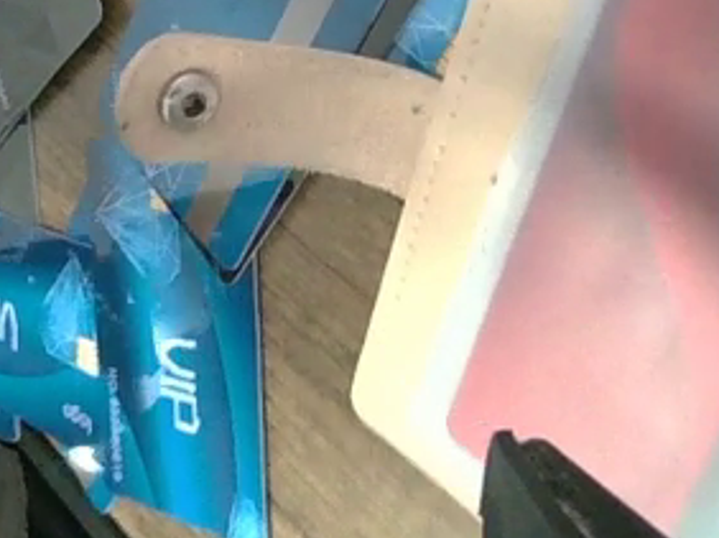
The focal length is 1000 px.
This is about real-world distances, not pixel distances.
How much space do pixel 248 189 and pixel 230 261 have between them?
0.053 feet

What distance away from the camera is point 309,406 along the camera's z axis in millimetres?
197

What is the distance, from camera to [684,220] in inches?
5.29

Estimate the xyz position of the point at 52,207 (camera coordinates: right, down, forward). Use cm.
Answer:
(-7.7, -1.5, 24.4)

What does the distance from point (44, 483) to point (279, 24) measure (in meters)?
0.15

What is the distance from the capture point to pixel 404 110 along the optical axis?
16.5 cm

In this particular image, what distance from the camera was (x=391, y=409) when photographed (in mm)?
178

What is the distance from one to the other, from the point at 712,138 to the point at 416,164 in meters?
0.05

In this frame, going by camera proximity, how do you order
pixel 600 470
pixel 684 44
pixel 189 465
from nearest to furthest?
pixel 684 44 < pixel 600 470 < pixel 189 465

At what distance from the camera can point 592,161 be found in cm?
14.1

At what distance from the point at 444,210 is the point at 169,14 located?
0.08 metres

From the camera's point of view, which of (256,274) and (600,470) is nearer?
(600,470)

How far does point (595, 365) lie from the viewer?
14.8cm

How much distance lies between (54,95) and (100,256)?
0.140 ft

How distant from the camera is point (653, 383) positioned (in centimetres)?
14.2

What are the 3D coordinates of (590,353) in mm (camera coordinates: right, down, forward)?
(32, 11, 148)

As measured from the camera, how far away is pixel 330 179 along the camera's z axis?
0.18 m

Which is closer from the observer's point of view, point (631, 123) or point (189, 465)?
point (631, 123)

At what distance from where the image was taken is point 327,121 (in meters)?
0.16

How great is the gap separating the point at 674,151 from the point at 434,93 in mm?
43

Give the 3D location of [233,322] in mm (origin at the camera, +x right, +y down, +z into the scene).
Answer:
(-26, 11, 205)

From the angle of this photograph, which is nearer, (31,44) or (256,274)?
(256,274)

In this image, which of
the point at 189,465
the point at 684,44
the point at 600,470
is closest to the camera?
the point at 684,44
